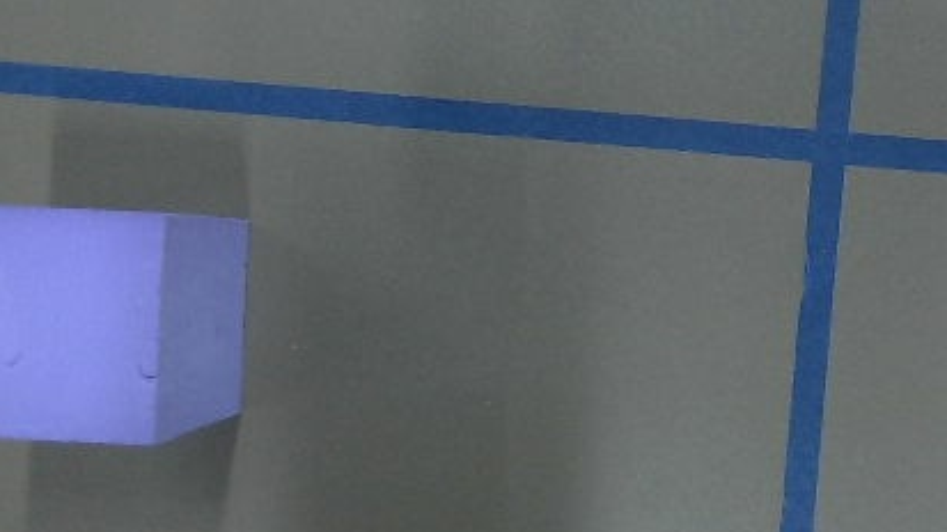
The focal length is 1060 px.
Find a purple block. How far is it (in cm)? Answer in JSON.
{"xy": [85, 322], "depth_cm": 28.0}
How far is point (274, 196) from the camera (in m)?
0.342
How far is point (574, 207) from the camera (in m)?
0.337
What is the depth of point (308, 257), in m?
0.341
